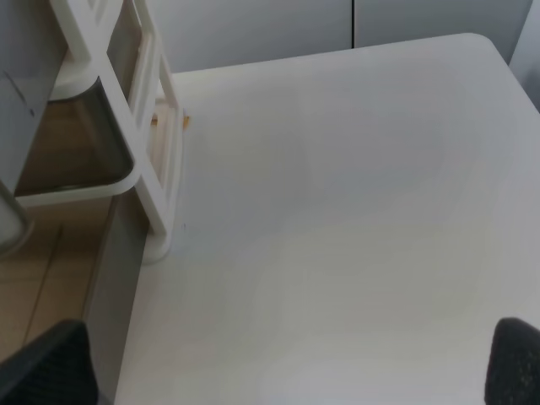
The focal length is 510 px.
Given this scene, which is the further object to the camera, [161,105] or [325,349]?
[161,105]

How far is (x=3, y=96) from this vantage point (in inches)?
10.14

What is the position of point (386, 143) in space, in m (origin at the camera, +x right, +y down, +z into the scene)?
(0.115, -0.060, 0.517)

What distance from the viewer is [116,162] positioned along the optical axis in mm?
378

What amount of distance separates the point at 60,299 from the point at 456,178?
14.39 inches

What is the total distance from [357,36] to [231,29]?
17.0cm

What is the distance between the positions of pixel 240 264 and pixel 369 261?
10.9cm

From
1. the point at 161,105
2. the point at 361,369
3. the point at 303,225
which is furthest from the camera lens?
the point at 161,105

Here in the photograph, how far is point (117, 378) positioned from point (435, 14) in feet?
1.898

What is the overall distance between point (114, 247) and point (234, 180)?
15.6 centimetres

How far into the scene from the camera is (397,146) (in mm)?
514

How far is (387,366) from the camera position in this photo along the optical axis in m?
0.373

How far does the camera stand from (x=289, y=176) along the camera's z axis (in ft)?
1.645

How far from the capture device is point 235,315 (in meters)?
0.411

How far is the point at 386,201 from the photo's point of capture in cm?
47.0

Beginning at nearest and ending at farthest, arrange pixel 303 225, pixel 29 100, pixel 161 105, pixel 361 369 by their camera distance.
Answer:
pixel 29 100, pixel 361 369, pixel 303 225, pixel 161 105

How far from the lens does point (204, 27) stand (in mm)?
684

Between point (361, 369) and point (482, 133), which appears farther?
point (482, 133)

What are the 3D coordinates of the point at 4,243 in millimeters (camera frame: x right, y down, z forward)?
(-128, 19, 249)

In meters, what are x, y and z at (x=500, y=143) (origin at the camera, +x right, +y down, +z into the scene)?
(0.222, -0.059, 0.504)

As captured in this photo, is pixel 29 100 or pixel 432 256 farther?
pixel 432 256

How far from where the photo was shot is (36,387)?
0.303ft

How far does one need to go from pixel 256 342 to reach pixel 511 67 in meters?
0.570
